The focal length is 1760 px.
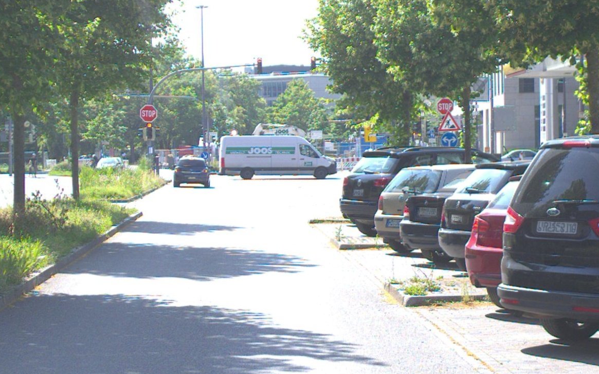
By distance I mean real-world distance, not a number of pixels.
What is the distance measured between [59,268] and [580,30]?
680cm

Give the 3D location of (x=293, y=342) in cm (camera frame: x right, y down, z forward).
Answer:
(-5, 123, 1400)

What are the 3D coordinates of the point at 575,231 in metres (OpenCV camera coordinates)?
(2.09, 0.33, 13.32)

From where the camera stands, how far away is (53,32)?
1963 centimetres

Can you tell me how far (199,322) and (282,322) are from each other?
76 centimetres

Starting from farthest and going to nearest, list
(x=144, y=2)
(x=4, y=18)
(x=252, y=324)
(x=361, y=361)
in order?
1. (x=144, y=2)
2. (x=4, y=18)
3. (x=252, y=324)
4. (x=361, y=361)

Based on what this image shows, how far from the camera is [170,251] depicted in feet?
84.4

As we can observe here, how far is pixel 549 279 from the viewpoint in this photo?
1368cm

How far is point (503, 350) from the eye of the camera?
13.4 metres

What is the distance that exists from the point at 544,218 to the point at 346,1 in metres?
29.1

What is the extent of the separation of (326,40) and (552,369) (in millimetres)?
30815

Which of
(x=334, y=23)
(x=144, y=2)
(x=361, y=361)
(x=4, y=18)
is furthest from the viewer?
(x=334, y=23)

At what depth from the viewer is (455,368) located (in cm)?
1250

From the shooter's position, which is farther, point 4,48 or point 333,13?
point 333,13

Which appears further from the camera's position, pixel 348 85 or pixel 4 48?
pixel 348 85

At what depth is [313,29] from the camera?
42432 millimetres

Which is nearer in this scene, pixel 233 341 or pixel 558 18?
pixel 233 341

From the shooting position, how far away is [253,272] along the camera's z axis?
2166 centimetres

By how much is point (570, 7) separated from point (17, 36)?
233 inches

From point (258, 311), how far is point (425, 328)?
2.07m

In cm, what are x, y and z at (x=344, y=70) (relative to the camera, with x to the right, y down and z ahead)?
(110, -282, 4274)

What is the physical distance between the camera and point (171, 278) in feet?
67.4

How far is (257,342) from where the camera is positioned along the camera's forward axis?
14.1m
